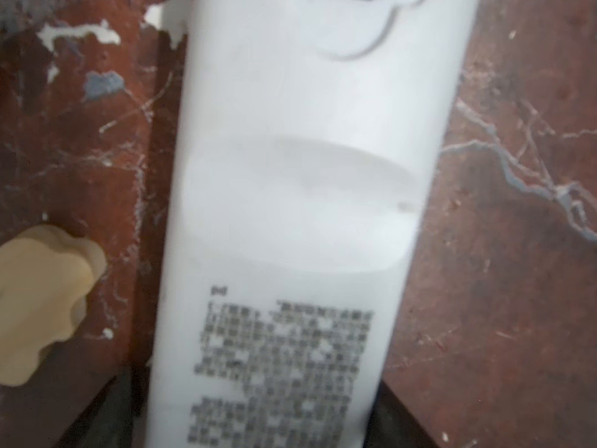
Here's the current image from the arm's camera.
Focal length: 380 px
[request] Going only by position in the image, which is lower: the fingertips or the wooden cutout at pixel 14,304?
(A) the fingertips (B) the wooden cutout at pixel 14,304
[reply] (A)
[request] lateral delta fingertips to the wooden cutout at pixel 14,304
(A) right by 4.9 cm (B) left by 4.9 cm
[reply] (B)
